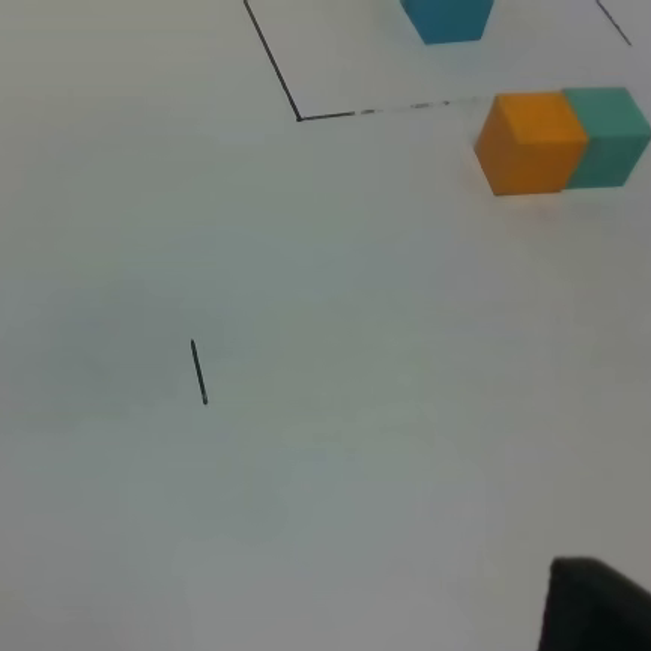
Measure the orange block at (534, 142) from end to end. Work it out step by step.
Physical size ≈ 6.2 cm
Opposite edges: (477, 145), (588, 141)
Size in pixels = √((588 - 477)² + (145 - 141)²) = 111 px
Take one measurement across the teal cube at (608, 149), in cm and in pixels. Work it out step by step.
Physical size ≈ 5.5 cm
Opposite edges: (607, 87), (610, 186)
Size in pixels = √((610 - 607)² + (186 - 87)²) = 99 px
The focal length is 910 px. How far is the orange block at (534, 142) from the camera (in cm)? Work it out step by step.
Depth = focal length · physical size / size in pixels = 910 · 6.2 / 111 = 50.8 cm
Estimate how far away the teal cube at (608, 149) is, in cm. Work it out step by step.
Depth = focal length · physical size / size in pixels = 910 · 5.5 / 99 = 50.6 cm
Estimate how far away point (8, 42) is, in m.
0.568
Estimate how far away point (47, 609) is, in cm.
36.5
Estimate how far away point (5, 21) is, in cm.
58.0
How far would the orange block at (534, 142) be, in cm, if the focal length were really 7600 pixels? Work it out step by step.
Depth = focal length · physical size / size in pixels = 7600 · 6.2 / 111 = 424.5 cm
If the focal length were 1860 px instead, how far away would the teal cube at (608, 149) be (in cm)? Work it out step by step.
Depth = focal length · physical size / size in pixels = 1860 · 5.5 / 99 = 103.3 cm
